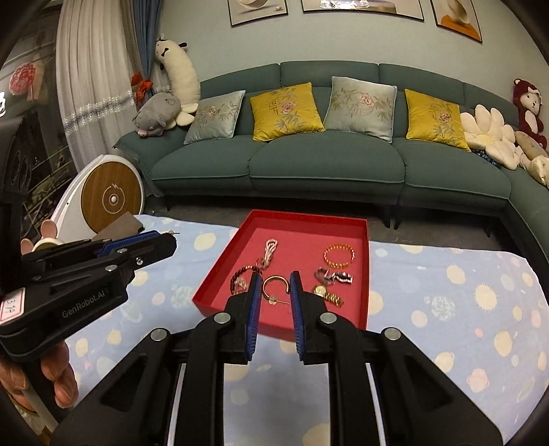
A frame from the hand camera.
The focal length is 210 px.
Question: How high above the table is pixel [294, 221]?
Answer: It's 2.7 centimeters up.

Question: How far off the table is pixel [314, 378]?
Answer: Its height is 0.0 centimeters.

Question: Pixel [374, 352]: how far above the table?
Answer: Its height is 21.0 centimeters.

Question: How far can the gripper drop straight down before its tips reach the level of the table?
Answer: The drop is 18.0 centimeters.

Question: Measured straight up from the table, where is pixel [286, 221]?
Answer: It's 2.4 centimeters up.

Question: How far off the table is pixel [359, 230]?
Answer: It's 2.2 centimeters up.

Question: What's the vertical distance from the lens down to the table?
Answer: It's 28.6 centimeters up.

